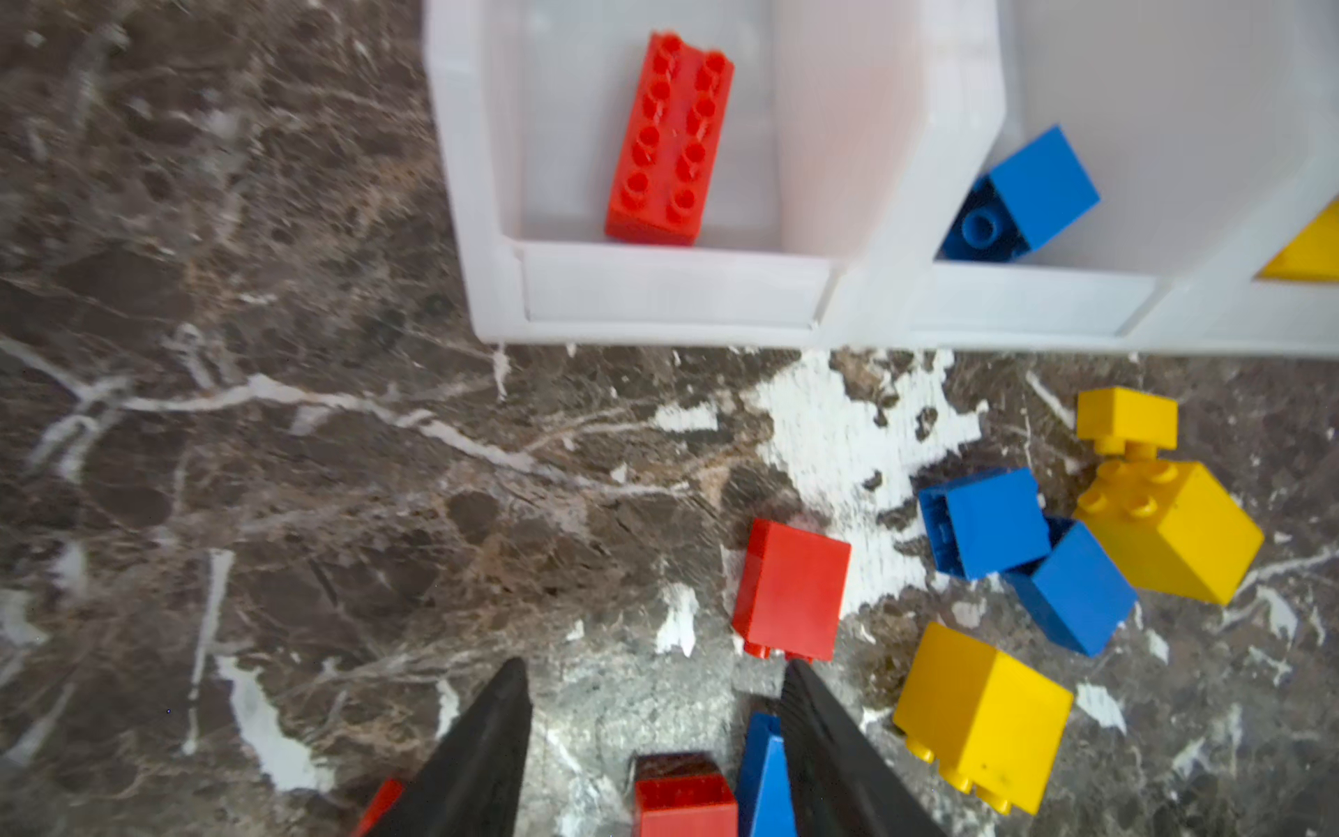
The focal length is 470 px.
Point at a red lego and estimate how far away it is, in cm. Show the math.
Pixel: (792, 585)
Edges: (741, 585), (840, 603)
Apparent size = √((840 − 741)² + (603 − 585)²) = 101 px
Physical size ≈ 3.5 cm
Depth = focal length × physical size ÷ apparent size = 470 × 3.5 ÷ 101 = 16.3 cm
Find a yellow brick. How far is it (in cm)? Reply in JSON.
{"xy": [983, 713], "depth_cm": 15.2}
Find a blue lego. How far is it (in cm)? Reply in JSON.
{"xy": [1076, 594], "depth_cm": 18.0}
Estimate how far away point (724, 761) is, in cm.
16.7
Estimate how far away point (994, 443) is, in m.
0.198
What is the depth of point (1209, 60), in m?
0.151
